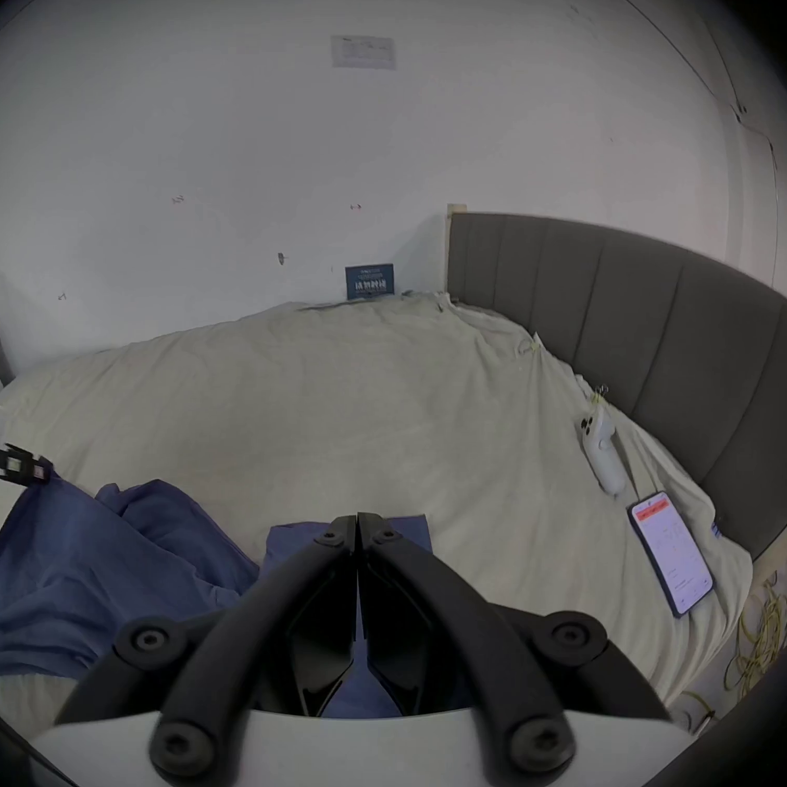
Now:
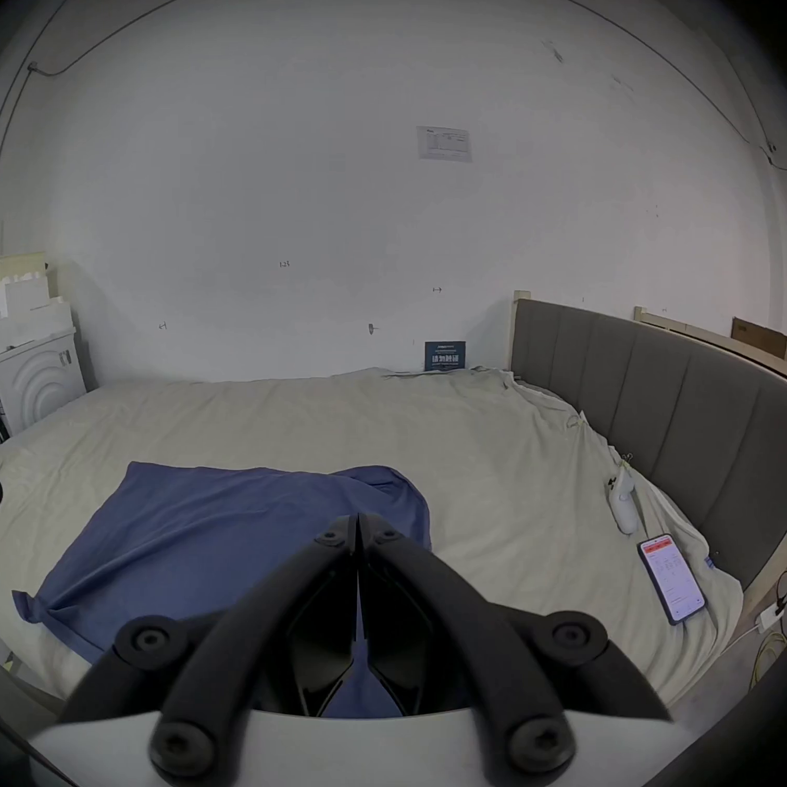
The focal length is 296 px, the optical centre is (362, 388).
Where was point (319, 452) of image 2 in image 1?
[208, 412]
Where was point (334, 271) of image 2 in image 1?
[234, 198]
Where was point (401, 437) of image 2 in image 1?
[309, 380]
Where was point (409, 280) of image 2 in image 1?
[322, 200]
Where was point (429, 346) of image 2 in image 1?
[350, 272]
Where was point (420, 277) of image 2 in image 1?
[335, 195]
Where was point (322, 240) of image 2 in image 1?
[219, 166]
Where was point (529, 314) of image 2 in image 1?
[466, 228]
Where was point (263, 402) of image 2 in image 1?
[161, 359]
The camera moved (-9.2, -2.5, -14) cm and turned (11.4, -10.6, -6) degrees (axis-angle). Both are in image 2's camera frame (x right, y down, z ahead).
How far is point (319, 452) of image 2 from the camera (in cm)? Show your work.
Match in image 1: (208, 412)
Lens distortion: too large to triangulate
Estimated depth ~ 64.0 cm
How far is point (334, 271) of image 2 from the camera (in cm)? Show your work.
Match in image 1: (234, 198)
Lens distortion: too large to triangulate
Estimated depth ~ 110.9 cm
